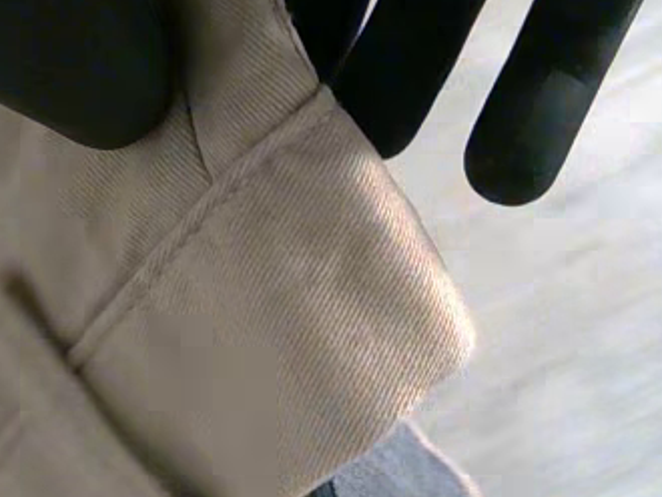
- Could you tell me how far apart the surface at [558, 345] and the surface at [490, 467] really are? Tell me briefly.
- 11.1 centimetres or so.
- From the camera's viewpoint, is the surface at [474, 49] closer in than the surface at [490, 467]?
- No.
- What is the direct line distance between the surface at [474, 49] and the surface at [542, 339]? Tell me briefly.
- Roughly 26.1 centimetres.
